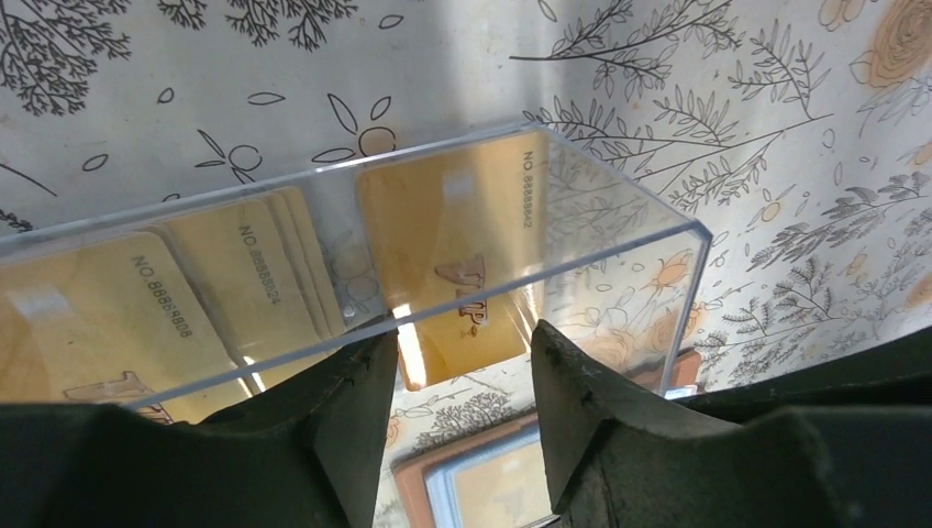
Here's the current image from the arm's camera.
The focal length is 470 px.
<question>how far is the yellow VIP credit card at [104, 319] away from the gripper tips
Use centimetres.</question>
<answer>9.2 cm</answer>
